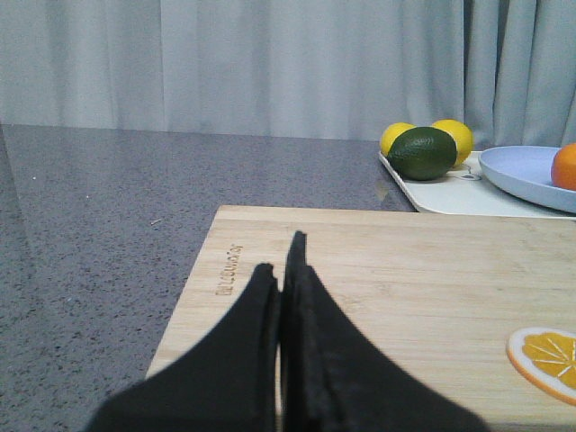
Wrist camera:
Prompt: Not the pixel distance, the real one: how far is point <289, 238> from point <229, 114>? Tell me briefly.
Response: Around 46.5 cm, point to point.

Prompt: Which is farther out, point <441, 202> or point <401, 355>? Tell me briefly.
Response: Point <441, 202>, by depth.

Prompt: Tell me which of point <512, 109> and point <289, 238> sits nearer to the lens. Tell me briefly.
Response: Point <289, 238>, I think.

